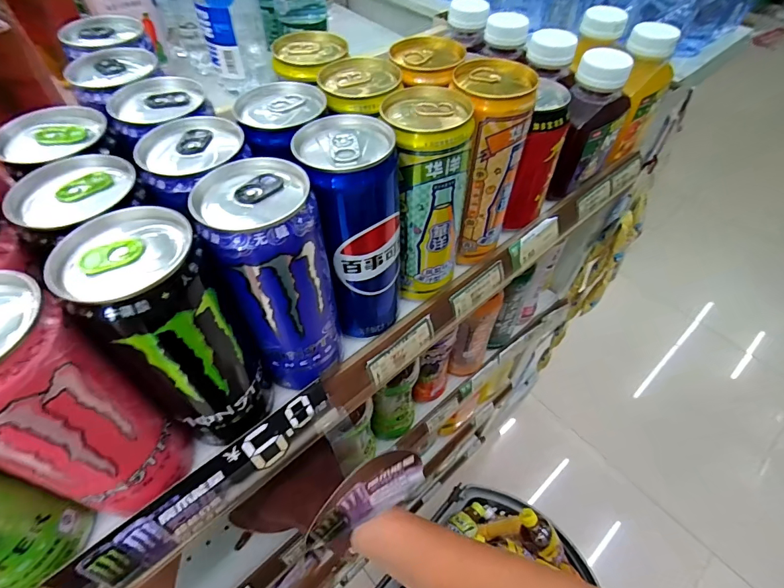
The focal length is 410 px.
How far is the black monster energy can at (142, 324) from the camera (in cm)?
21.3
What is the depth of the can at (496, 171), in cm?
30.6
